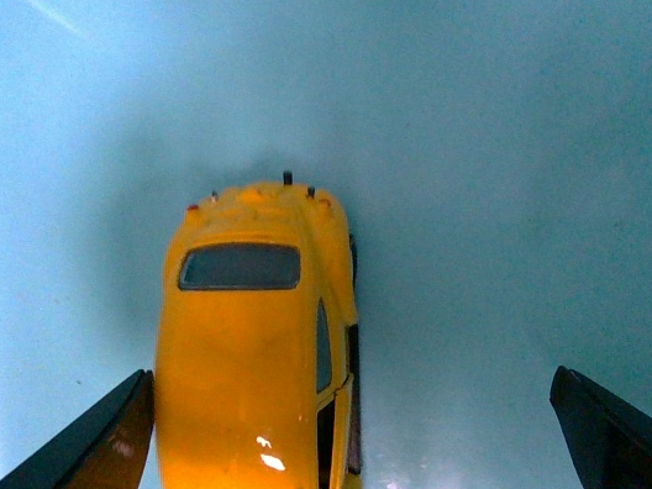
(1) In which direction and by how much should the end effector translate sideways to align with the yellow beetle toy at pixel [248, 387]? Roughly is fine.
Solution: Left 19mm
